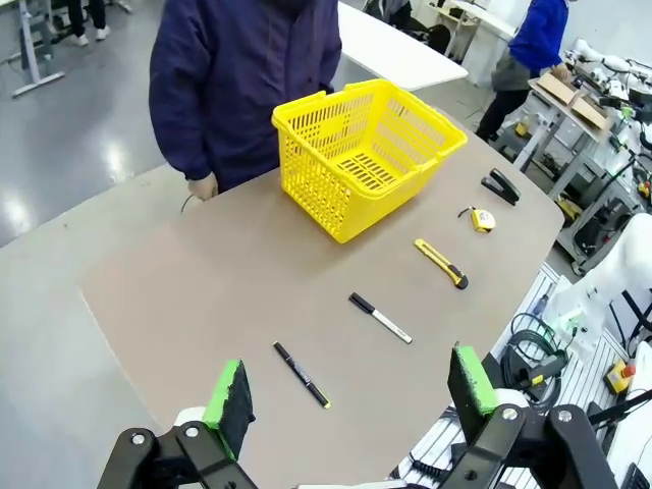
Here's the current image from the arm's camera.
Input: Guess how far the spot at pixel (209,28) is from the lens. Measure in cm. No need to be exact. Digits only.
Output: 59
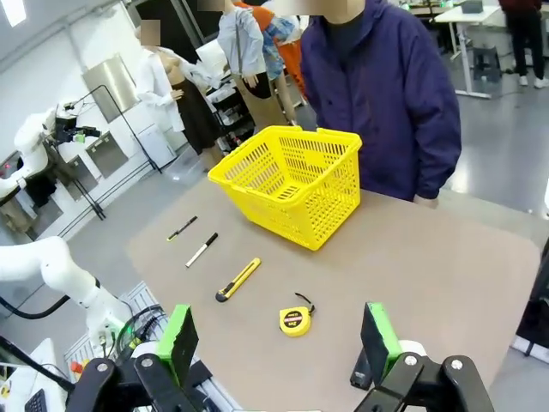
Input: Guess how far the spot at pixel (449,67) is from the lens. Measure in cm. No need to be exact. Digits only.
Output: 335
